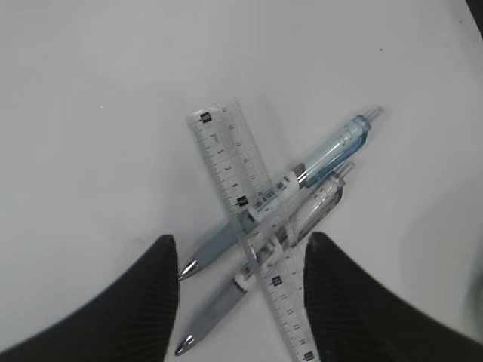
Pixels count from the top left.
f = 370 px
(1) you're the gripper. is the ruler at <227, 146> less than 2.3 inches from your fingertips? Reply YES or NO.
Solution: NO
